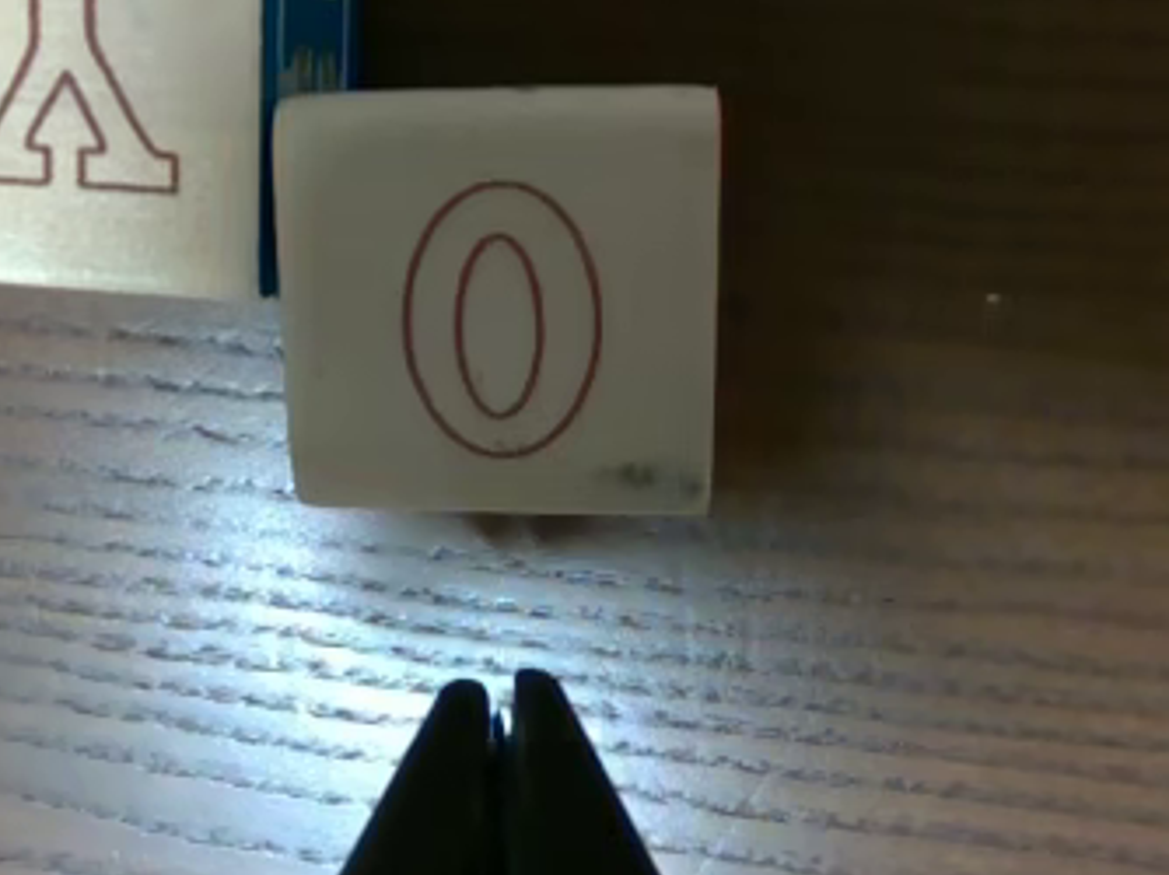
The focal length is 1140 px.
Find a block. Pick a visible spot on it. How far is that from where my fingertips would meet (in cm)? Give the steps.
Where the fingertips would meet: at (477, 773), depth ≈ 9.5 cm
Block: at (495, 208), depth ≈ 7.5 cm
Ahead = object depth − fingertip depth = 7.5 − 9.5 = -2.0 cm
Right of the fingertips ≈ 0.1 cm
Down from the fingertips ≈ -4.5 cm
Total distance = √(ahead² + right² + down²) = √((-2.0)² + 0.1² + (-4.5)²) = 4.9 cm
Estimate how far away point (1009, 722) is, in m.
0.112
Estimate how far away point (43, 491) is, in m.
0.117
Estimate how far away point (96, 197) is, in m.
0.078
